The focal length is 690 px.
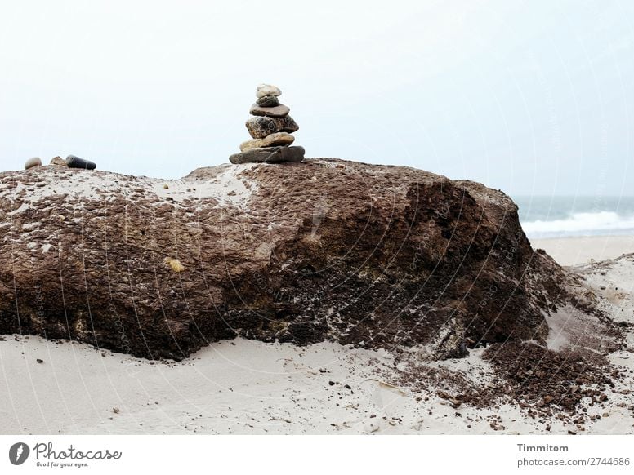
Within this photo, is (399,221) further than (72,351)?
Yes

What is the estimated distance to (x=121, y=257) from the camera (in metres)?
8.11

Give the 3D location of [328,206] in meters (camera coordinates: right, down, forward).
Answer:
(0.16, -0.42, 9.27)

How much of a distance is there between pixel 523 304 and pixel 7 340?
23.0 feet

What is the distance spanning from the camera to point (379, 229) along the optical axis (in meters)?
9.32

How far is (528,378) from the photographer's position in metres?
8.81

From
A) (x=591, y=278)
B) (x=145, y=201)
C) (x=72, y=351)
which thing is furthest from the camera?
(x=591, y=278)

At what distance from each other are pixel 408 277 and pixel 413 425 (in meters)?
2.59

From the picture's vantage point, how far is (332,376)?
8.09 m

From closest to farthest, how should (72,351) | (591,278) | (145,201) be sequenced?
(72,351) → (145,201) → (591,278)

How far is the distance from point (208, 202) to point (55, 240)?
2056 mm

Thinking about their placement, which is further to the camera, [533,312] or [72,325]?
[533,312]

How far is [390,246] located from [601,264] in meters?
6.94

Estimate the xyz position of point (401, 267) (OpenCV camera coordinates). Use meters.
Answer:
(1.16, 0.41, 9.46)

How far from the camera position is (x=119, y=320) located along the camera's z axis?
306 inches

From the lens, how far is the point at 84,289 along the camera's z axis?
7.72 metres

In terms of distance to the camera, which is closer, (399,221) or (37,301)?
(37,301)

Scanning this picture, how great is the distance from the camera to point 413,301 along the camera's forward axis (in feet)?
30.8

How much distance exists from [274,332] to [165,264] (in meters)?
1.57

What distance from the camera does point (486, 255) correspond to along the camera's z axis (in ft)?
33.8

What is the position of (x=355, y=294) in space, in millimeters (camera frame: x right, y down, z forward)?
(509, 745, 9084)

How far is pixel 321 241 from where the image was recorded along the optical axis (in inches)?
355

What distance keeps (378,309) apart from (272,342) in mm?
1534
